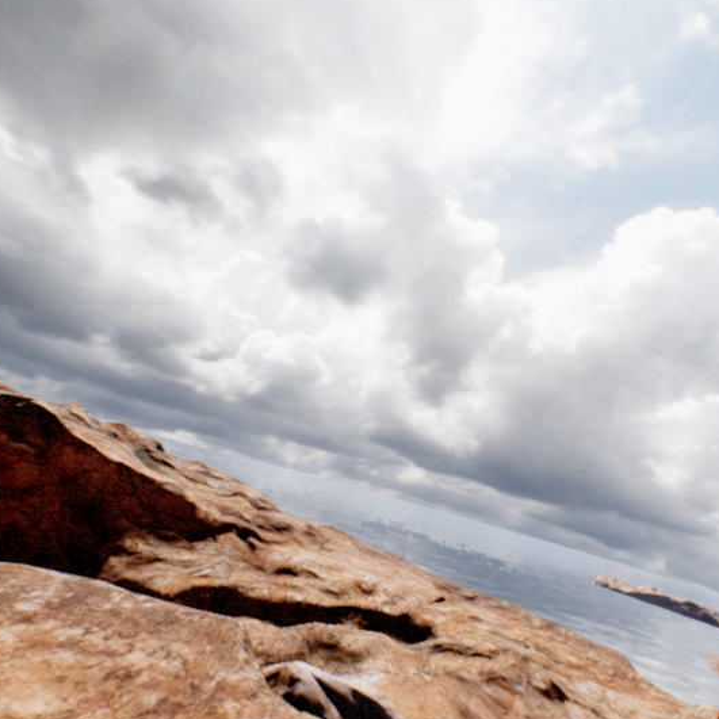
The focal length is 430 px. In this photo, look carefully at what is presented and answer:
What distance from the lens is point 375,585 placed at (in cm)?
3218

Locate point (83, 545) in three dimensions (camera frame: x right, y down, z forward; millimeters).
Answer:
(-17764, 12199, 27692)

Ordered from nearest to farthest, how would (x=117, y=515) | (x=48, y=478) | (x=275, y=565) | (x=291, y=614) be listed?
(x=291, y=614), (x=48, y=478), (x=117, y=515), (x=275, y=565)

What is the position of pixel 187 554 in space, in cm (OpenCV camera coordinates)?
(-1257, 1457, 3128)

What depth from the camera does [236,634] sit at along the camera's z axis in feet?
56.0

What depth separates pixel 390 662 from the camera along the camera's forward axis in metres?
18.9

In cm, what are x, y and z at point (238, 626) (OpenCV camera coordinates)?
(-507, 1140, 1777)

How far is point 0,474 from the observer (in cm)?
2885

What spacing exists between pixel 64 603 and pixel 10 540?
1445cm

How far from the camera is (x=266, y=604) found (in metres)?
27.2

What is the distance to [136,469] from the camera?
107 feet

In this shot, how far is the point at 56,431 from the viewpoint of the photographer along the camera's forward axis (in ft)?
102

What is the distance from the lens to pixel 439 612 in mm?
30086

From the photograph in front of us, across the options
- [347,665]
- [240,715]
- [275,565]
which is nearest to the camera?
[240,715]

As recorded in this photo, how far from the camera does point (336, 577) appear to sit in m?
35.1

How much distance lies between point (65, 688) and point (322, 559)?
27139mm

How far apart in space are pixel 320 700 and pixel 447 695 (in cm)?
691

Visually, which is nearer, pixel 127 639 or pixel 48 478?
pixel 127 639

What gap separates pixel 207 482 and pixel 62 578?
3428 centimetres

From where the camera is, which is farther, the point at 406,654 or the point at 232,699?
the point at 406,654

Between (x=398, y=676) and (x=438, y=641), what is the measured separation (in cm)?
1051

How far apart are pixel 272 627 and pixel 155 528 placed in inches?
486

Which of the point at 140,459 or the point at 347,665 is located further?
the point at 140,459
